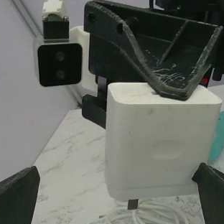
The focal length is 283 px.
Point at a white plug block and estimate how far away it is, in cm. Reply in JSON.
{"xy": [161, 141], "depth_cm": 13.8}
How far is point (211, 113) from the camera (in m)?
0.136
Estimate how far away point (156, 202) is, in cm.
54.7
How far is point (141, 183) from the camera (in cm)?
14.9
